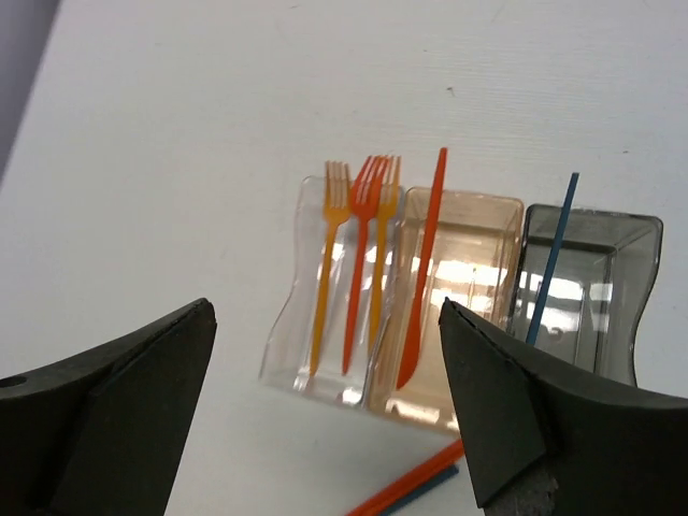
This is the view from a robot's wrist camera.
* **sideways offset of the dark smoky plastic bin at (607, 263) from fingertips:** Right by 20.7 centimetres
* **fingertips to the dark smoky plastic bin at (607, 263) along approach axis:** 12.2 centimetres
